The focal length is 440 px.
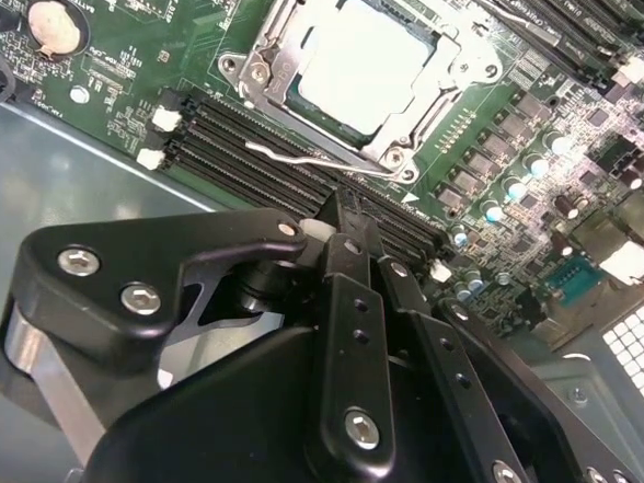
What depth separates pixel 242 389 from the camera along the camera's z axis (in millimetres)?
68

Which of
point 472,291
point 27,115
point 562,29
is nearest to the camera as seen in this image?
point 562,29

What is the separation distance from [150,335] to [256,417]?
0.066ft

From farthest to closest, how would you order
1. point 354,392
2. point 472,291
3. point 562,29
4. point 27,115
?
point 472,291
point 27,115
point 562,29
point 354,392

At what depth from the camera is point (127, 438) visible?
0.176 feet

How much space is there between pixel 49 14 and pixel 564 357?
276 mm

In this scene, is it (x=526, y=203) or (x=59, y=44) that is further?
(x=526, y=203)

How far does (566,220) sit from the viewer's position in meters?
0.218

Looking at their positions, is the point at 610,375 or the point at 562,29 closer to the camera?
the point at 562,29

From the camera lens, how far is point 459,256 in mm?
211

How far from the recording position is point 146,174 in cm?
20.4

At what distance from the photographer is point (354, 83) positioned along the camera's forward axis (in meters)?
0.177

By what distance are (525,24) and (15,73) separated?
214 millimetres

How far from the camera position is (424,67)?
17.4cm

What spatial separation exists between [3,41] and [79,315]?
17.8 cm

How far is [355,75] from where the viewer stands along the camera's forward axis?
175mm

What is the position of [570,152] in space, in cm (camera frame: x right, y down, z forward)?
(11.3, -4.1, 19.8)

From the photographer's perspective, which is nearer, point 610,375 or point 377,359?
point 377,359

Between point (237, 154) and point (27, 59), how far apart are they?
96 millimetres

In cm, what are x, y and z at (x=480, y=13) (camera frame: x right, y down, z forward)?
(6.1, -8.9, 16.8)

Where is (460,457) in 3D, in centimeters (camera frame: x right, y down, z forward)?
(2.2, 3.4, 6.8)

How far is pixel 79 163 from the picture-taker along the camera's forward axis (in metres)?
0.193

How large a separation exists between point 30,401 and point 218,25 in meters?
0.152
